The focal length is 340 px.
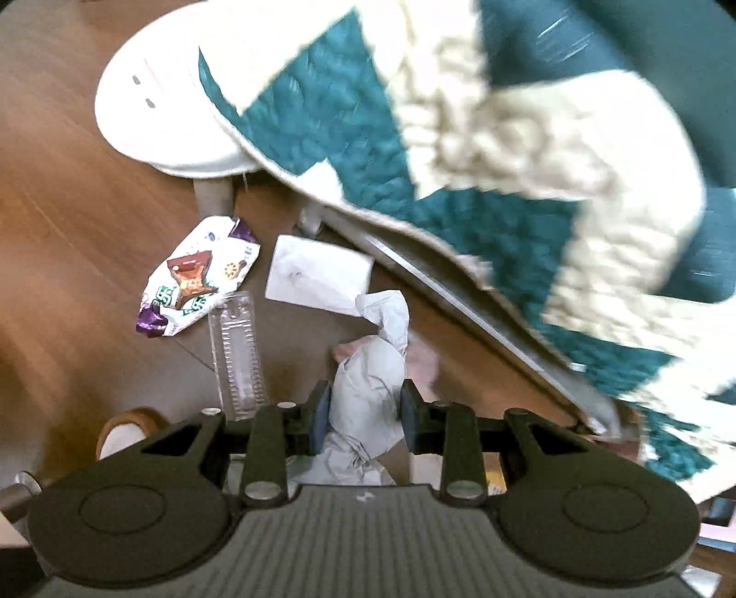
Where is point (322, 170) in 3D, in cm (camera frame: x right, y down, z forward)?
(-2.7, -8.8, 21.4)

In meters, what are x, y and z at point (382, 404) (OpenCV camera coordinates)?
(0.007, 0.040, 0.133)

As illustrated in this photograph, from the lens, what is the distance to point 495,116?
0.133m

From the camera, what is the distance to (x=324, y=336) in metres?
0.428

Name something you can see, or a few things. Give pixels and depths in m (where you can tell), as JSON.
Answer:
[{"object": "wooden floor", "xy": [69, 239]}, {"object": "white stool", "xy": [156, 115], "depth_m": 0.244}, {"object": "snack wrapper", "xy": [198, 276], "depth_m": 0.374}, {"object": "teal-and-cream quilt", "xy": [460, 152], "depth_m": 0.168}, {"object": "white card", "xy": [317, 271], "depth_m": 0.427}, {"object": "crumpled grey paper", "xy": [368, 391], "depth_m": 0.133}]

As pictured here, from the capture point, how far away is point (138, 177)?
400 mm

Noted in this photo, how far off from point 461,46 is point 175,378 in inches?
16.87

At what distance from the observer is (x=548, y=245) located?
7.01 inches

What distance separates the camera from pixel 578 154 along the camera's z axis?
4.74 inches

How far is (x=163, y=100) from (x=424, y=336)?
0.423 m

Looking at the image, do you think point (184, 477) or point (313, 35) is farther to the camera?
point (313, 35)

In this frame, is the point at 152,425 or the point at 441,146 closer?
the point at 441,146

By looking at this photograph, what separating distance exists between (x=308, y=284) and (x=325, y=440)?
1.038ft

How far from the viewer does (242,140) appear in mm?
234

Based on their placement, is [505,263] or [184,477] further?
[505,263]

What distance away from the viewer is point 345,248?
0.437 metres

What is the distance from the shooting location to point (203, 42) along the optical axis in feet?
0.491

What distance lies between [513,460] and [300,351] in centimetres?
36.4
